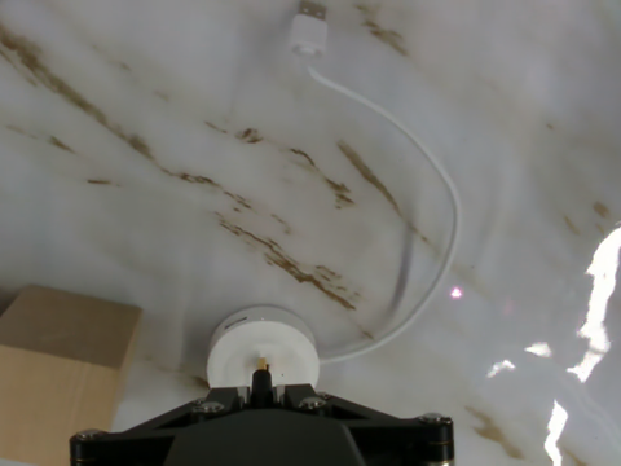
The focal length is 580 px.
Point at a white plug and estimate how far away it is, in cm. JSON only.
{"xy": [307, 44], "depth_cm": 24.8}
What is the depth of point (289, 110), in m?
0.278
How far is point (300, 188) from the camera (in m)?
0.292
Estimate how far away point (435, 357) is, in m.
0.331
